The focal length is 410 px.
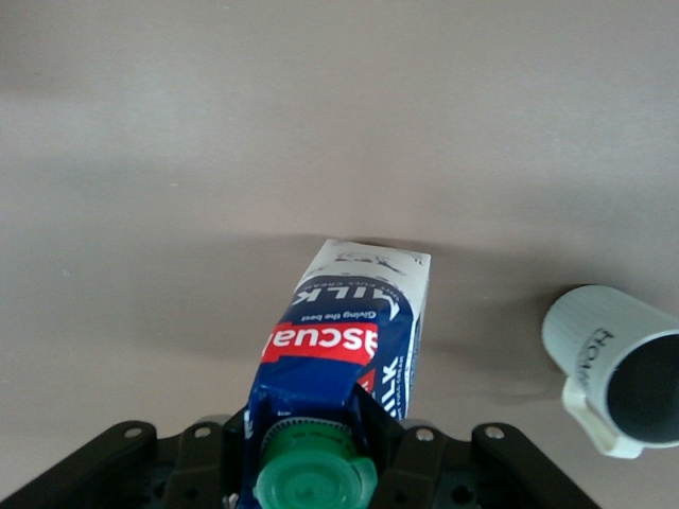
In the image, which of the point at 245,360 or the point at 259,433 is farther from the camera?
the point at 245,360

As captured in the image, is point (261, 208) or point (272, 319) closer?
point (261, 208)

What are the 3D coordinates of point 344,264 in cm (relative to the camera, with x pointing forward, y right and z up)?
(23.2, 0.1, -0.3)

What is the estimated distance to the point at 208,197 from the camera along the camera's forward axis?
335mm

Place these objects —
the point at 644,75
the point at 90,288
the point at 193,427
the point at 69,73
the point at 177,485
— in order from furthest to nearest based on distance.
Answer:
1. the point at 90,288
2. the point at 69,73
3. the point at 644,75
4. the point at 193,427
5. the point at 177,485

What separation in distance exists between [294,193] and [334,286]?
0.532 feet

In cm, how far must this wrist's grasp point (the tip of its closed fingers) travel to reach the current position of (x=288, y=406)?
4.8

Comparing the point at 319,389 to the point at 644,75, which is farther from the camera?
the point at 644,75

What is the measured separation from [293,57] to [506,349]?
29.3cm

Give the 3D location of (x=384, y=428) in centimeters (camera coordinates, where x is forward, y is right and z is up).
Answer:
(11.7, 1.2, -4.8)

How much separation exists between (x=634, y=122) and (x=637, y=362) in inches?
7.19

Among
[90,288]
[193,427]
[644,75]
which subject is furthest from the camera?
[90,288]

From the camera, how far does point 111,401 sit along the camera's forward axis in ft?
1.271

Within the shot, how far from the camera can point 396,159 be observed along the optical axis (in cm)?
32.0

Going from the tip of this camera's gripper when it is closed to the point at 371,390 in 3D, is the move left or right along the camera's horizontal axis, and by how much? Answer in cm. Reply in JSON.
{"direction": "right", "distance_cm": 2.0}

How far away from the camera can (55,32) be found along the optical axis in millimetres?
311

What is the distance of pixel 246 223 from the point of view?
338 mm

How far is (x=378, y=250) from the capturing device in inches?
11.56

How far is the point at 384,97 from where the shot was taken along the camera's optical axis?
1.014 ft

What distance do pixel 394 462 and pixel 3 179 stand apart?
399 mm

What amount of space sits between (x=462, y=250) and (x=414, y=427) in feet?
0.789

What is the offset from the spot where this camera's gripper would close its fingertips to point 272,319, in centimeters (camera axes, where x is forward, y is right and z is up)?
(19.4, -5.1, 0.9)

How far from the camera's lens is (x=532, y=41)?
29.5 centimetres

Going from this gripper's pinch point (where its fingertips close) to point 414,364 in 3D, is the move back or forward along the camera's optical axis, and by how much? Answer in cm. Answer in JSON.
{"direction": "forward", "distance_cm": 5.1}

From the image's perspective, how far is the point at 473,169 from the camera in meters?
0.318

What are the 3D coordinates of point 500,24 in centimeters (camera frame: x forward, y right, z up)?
(29.3, 11.3, 16.9)

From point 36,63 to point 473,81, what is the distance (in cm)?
33.5
